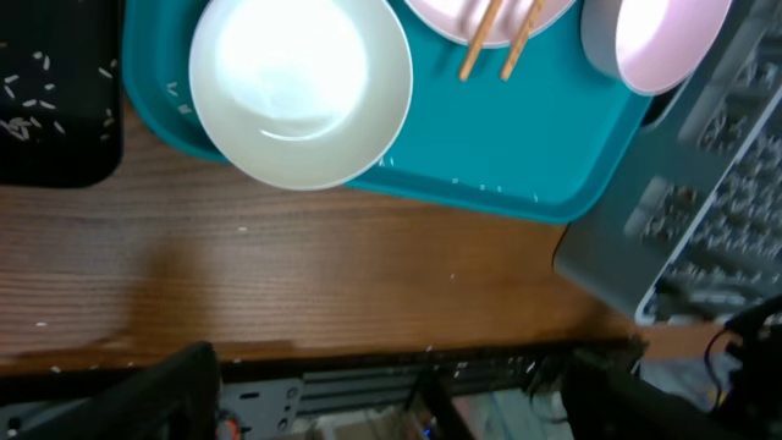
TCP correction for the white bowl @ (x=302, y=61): left by 5.5 cm, then up by 5.3 cm
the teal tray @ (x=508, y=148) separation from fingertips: 28.9 cm
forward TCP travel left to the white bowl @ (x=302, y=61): 19.3 cm
